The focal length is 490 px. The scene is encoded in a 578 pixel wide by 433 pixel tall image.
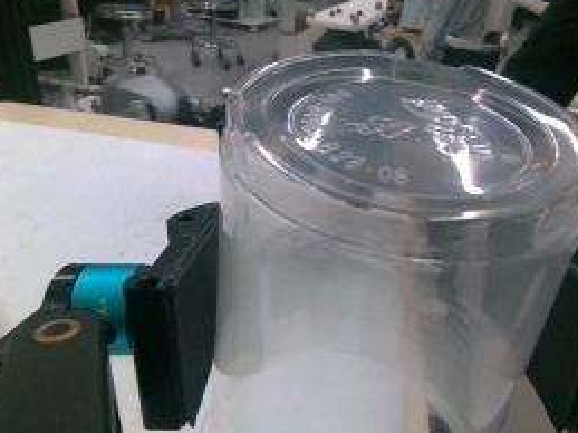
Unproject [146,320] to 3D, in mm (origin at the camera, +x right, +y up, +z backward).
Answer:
(-23, -17, -78)

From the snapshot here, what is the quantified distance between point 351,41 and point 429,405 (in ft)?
1.030

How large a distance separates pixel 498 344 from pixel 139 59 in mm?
3173

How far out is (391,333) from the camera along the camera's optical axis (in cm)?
7.5

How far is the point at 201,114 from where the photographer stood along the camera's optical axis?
2.069 meters

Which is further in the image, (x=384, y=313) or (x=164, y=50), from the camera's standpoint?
(x=164, y=50)

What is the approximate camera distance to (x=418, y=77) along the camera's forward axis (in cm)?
10.3

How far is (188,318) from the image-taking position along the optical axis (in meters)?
0.083

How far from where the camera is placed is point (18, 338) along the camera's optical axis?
0.224 feet

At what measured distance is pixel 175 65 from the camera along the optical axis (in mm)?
3306

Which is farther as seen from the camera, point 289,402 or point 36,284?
point 36,284

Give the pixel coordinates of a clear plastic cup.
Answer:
[400, 257]

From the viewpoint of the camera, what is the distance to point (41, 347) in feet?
0.219

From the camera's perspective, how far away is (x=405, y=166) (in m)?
0.077

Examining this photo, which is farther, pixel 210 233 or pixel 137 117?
pixel 137 117

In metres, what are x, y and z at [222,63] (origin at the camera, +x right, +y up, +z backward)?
(-0.459, 1.064, -3.449)

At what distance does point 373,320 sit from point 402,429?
2.3cm

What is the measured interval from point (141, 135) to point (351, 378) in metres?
0.612
